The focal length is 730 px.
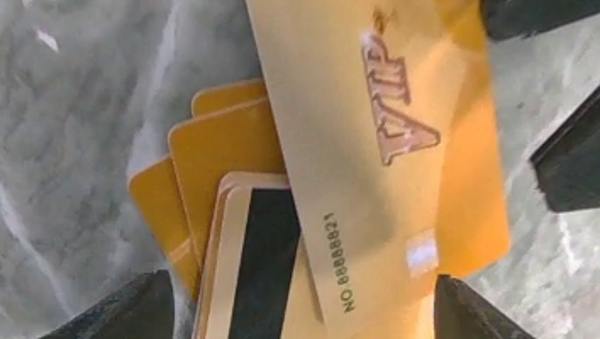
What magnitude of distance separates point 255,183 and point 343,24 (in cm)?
3.6

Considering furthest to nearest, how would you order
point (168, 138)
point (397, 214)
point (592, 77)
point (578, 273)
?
point (578, 273), point (592, 77), point (397, 214), point (168, 138)

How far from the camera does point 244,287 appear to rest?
155 millimetres

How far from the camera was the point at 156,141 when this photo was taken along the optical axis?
14.4cm

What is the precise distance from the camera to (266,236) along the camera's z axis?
153 millimetres

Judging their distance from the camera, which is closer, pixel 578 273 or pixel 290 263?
pixel 290 263

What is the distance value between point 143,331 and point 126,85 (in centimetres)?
4.5

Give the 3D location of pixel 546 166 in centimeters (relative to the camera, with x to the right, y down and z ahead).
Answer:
(4.2, 0.0, 12.2)

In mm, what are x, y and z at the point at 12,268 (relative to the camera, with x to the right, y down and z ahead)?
(-54, 19, 140)

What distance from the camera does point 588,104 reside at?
116mm

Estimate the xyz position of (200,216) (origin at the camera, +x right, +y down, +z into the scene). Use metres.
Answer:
(-0.020, 0.010, 0.150)

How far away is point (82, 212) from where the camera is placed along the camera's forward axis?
5.61 inches

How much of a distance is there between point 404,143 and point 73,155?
0.07 meters

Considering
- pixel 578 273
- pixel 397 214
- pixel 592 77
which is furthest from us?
pixel 578 273

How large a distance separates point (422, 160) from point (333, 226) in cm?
2.5

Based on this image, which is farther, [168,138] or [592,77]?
[592,77]

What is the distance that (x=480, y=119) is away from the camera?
0.17m

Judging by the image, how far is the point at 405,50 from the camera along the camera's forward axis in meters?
0.15

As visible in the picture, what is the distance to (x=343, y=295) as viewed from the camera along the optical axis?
0.543ft

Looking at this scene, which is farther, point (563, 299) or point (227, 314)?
point (563, 299)

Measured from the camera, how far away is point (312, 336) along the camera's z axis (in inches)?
6.60
